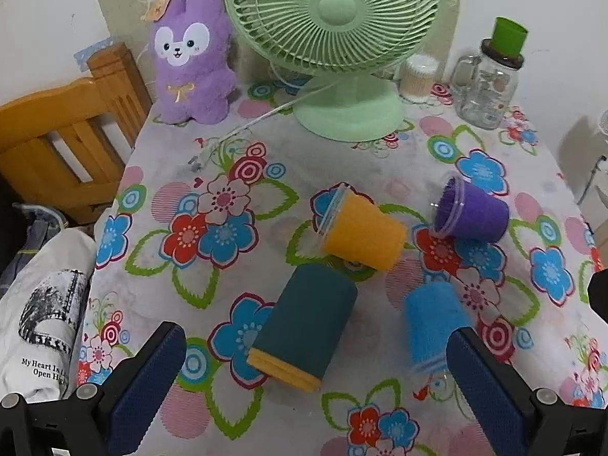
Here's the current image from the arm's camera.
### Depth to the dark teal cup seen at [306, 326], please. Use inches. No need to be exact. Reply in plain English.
From the viewpoint of this photo, the dark teal cup seen at [306, 326] is 10 in away.

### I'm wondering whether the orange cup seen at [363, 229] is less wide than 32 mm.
no

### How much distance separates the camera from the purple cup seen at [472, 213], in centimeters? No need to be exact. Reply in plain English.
The purple cup seen at [472, 213] sits 29 cm from the camera.

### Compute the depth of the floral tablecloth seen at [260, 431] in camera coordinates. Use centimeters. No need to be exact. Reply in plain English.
Looking through the camera, the floral tablecloth seen at [260, 431] is about 25 cm away.

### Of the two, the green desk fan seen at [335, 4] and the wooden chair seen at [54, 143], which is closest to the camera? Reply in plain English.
Between the green desk fan seen at [335, 4] and the wooden chair seen at [54, 143], the one closer to the camera is the green desk fan.

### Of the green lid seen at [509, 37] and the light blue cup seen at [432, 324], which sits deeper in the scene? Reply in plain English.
For the green lid seen at [509, 37] versus the light blue cup seen at [432, 324], the deeper object is the green lid.

